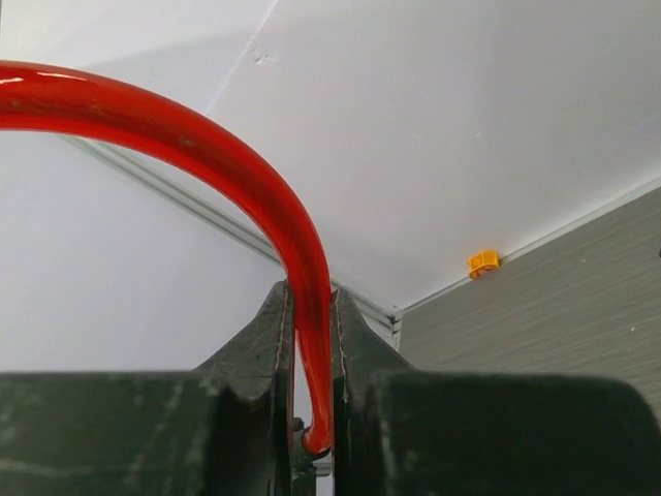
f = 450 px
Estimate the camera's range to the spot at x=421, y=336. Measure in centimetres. It's 92.5 centimetres away.
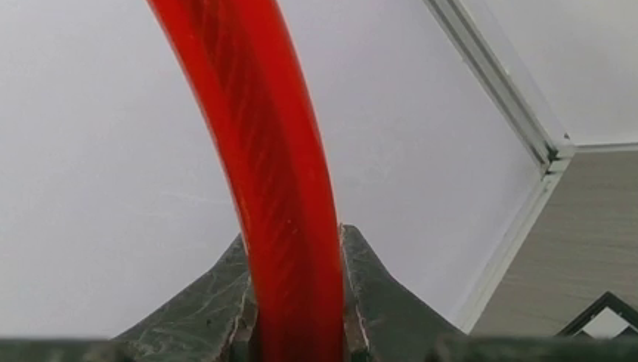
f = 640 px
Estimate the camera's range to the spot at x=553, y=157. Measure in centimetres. It's 98.1 centimetres away.
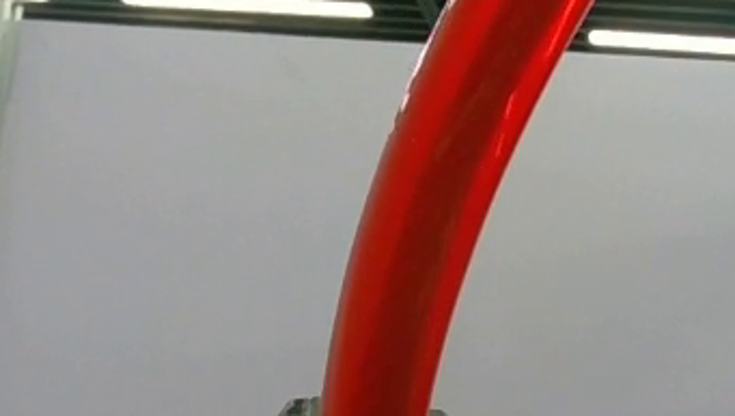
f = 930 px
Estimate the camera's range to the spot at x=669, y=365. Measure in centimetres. It's 80.8 centimetres away.
